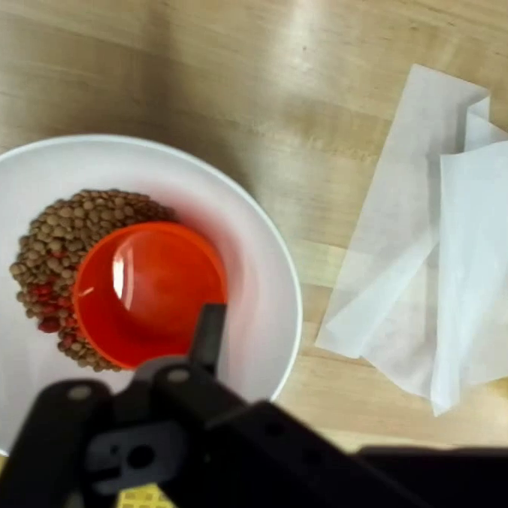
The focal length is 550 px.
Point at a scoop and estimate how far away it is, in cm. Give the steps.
Pixel: (150, 289)
Edge pixels: (73, 314), (224, 271)
Apparent span = √((224 − 73)² + (314 − 271)²) = 157 px
Actual span ≈ 7.9 cm
Depth = focal length × actual span ÷ apparent span = 550 × 7.9 ÷ 157 = 27.7 cm
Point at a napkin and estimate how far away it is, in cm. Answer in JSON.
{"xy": [492, 263], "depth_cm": 33.9}
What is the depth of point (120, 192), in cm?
28.4
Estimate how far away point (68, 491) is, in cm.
8.4
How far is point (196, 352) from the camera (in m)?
0.128
